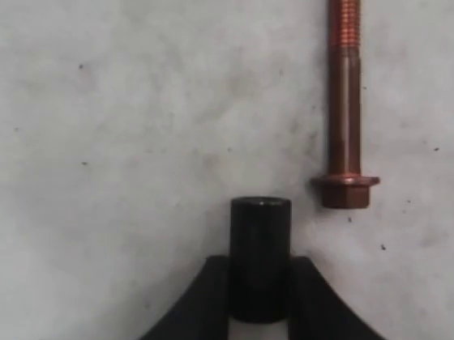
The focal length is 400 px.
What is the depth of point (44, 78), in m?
0.11
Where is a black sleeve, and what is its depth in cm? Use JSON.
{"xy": [260, 243], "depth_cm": 10.8}
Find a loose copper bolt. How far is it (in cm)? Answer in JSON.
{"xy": [344, 104], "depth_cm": 12.1}
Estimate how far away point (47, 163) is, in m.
0.11
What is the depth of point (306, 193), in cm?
13.4
